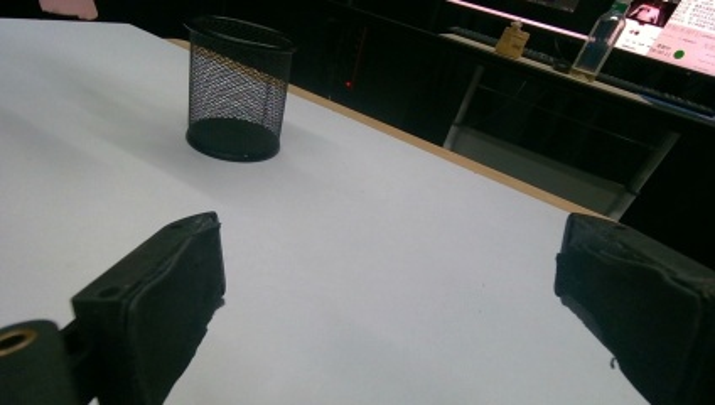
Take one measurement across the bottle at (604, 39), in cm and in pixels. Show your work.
True span ~ 7.7 cm
Edges: (590, 31), (614, 45)
Span in pixels = sqrt((614 - 590)**2 + (45 - 31)**2) = 28 px
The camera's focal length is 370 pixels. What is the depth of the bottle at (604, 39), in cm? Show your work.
Distance from the camera = focal length * true span / span in pixels = 370 * 7.7 / 28 = 101.8 cm
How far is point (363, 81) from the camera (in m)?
1.875
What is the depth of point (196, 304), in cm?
7.4
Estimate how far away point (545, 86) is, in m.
1.008
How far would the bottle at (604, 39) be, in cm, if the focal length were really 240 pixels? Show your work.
Distance from the camera = focal length * true span / span in pixels = 240 * 7.7 / 28 = 66.0 cm
